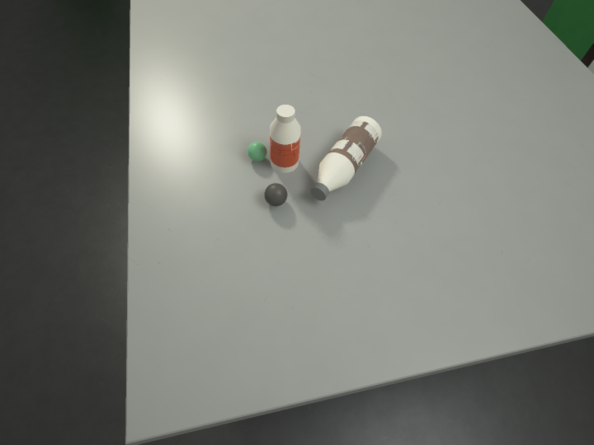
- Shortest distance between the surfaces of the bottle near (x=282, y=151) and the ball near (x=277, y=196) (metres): 0.048
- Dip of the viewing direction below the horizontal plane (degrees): 57
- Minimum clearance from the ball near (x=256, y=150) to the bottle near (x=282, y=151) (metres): 0.007
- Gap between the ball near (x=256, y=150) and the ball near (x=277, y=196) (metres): 0.070
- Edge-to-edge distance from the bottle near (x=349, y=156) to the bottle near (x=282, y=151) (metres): 0.044
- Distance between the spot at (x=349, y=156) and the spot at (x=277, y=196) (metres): 0.143
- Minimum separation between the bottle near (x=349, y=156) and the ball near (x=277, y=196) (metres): 0.040
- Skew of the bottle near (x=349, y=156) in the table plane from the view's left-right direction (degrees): 58
